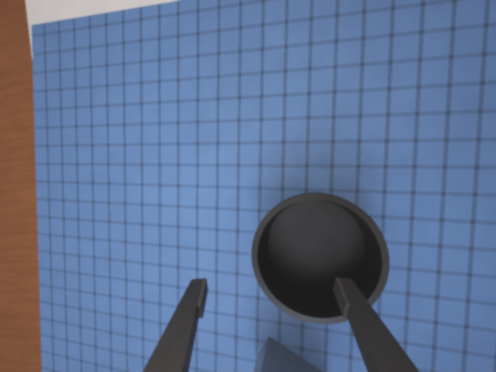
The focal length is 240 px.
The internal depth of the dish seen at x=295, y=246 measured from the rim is 1.1 inches.
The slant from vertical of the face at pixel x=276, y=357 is 0 deg.
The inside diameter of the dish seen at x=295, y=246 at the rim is 2.9 inches.
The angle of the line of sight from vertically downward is 14 deg.
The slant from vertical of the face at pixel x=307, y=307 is 3 deg.
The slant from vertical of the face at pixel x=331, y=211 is 90 deg.
